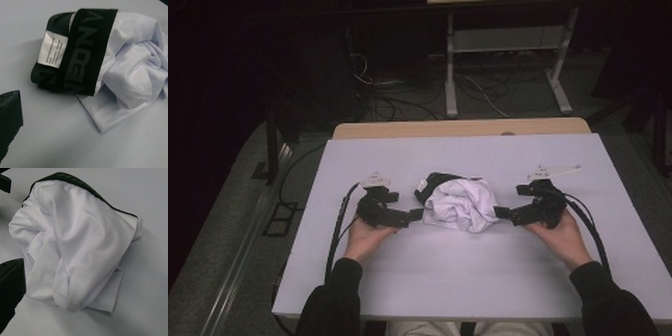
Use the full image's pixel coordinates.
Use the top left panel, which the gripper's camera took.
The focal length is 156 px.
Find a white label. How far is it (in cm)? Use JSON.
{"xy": [52, 49], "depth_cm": 14.3}
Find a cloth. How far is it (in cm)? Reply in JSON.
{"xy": [138, 68], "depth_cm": 14.9}
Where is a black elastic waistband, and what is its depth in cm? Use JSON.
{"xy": [85, 50], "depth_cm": 13.8}
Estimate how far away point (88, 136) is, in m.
0.148
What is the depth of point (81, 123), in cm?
15.4
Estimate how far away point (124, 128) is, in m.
0.166
